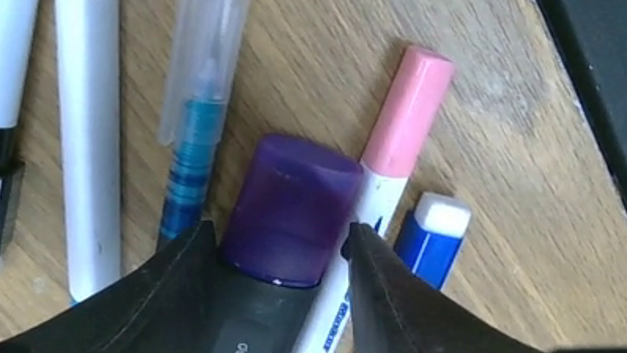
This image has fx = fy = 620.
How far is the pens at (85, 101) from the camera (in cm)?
12.8
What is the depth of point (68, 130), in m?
0.138
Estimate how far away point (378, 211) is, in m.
0.156
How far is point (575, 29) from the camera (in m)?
0.153
